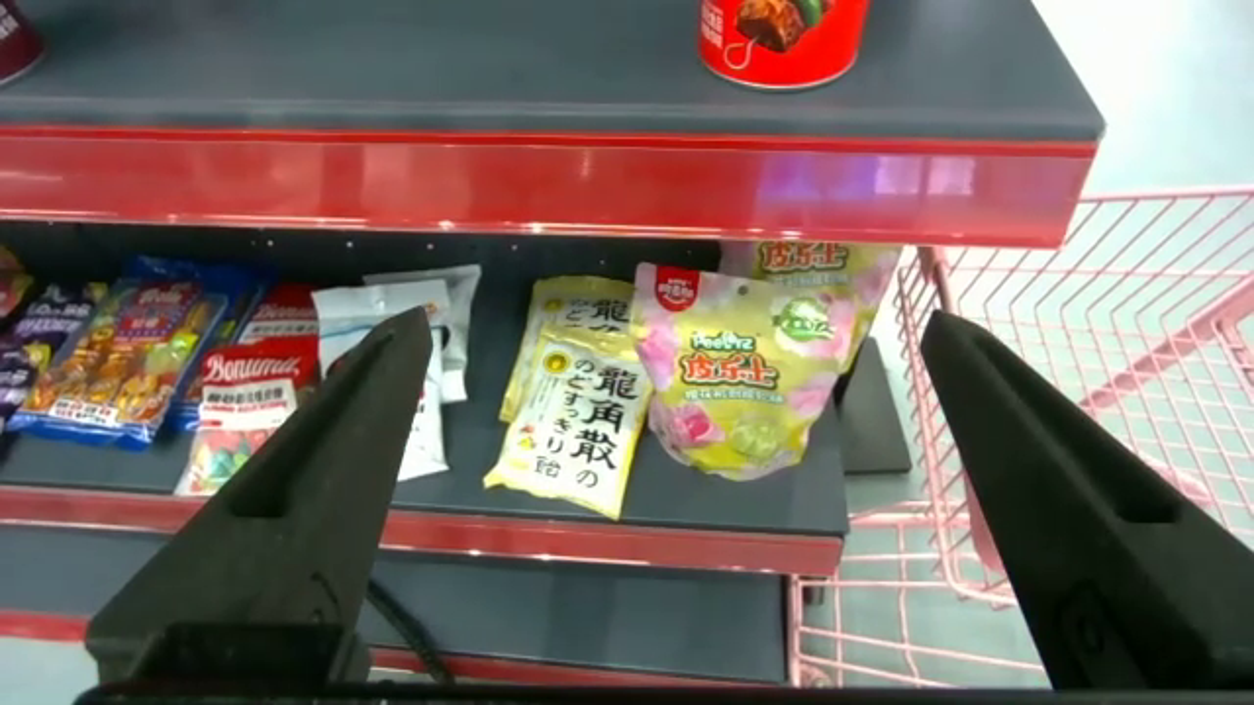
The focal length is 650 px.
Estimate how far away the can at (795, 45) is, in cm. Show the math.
Real span ≈ 6.1 cm
Edges: (700, 45), (859, 45)
Apparent span = 859 − 700 = 159 px
Distance from the camera = focal length × real span / apparent span = 650 × 6.1 / 159 = 24.9 cm
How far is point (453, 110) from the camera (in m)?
0.253
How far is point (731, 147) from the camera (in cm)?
24.5
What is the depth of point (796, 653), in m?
0.867
